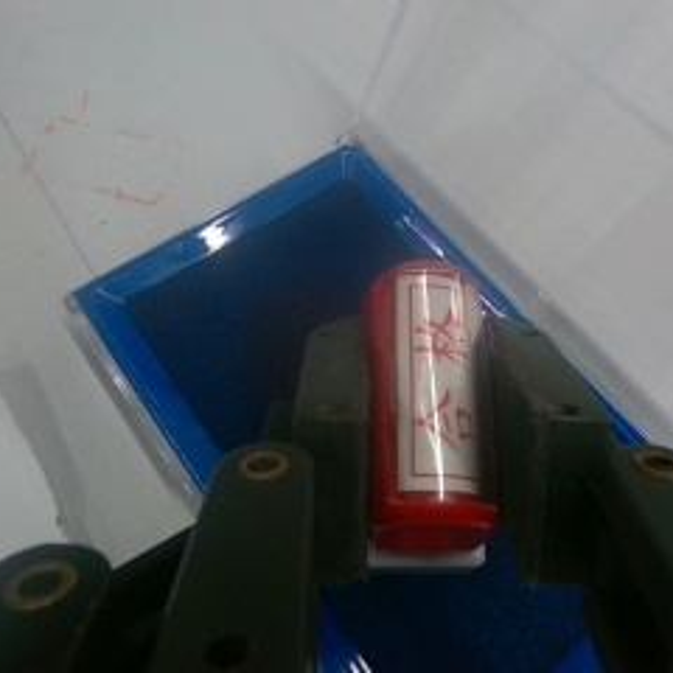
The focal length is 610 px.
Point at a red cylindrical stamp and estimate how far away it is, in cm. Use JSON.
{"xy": [433, 511], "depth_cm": 8.3}
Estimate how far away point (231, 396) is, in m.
0.132
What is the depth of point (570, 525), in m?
0.076
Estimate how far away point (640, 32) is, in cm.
22.0
